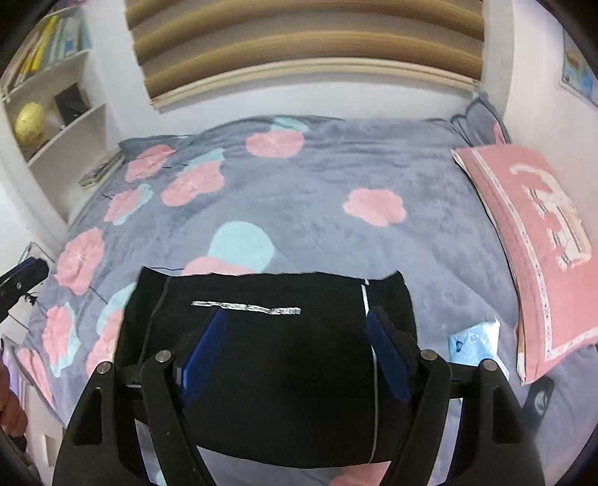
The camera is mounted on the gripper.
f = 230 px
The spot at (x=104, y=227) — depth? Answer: about 639mm
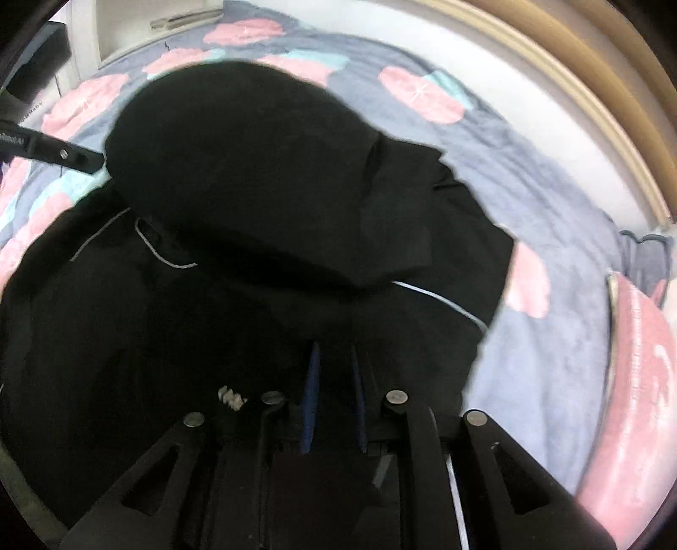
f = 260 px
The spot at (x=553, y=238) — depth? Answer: about 376mm
